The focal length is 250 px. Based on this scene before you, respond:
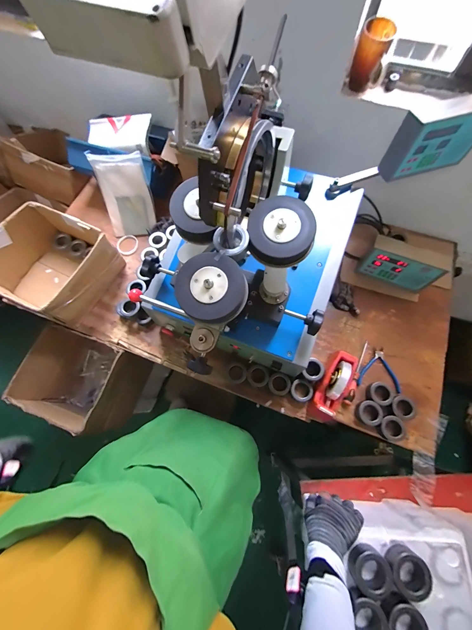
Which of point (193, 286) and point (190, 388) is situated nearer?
point (193, 286)

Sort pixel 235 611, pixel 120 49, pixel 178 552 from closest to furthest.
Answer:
pixel 120 49
pixel 178 552
pixel 235 611

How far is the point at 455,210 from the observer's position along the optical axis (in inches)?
32.42

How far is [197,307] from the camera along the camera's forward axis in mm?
458

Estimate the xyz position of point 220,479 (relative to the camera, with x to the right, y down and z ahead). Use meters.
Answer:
(-0.034, 0.368, 0.554)

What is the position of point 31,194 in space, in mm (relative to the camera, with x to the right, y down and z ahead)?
(-887, -522, 1075)

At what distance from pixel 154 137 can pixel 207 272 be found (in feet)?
2.554

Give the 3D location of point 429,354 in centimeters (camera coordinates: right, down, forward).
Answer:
(63.1, 13.0, 80.8)

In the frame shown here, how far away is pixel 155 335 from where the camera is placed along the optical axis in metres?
0.862

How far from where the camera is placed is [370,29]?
601 millimetres

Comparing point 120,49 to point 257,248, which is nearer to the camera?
point 120,49

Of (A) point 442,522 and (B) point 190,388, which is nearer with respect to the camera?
(A) point 442,522

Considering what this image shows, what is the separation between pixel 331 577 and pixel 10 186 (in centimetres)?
165.3

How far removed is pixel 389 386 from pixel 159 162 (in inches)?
43.12

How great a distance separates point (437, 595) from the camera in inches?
18.34

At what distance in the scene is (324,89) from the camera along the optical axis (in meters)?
0.714

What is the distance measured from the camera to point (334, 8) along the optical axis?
0.590 meters

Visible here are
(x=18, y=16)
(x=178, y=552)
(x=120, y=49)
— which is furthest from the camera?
(x=18, y=16)

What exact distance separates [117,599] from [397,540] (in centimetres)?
56.4

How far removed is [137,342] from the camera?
0.861 m

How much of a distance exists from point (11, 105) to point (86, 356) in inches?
44.73

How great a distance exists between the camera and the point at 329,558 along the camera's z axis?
0.431 metres

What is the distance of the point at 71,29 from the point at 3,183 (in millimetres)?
1334
